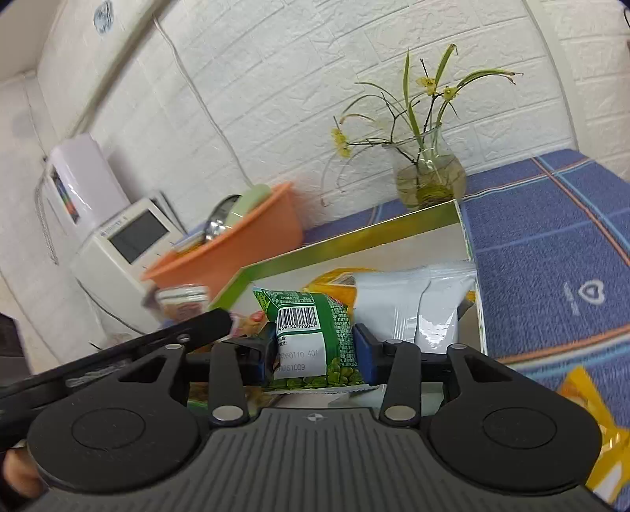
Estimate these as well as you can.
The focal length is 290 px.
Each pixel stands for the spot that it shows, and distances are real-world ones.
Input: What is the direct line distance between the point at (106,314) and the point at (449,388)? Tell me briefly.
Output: I get 103.8 centimetres.
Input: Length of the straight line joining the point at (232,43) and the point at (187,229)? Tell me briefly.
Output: Estimated: 50.0 centimetres.
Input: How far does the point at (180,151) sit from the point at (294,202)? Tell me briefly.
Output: That's roughly 31.6 centimetres.
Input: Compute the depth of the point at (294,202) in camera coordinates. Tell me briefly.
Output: Roughly 59.3 centimetres.
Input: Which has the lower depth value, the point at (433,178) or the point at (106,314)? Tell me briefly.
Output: The closer one is the point at (433,178).
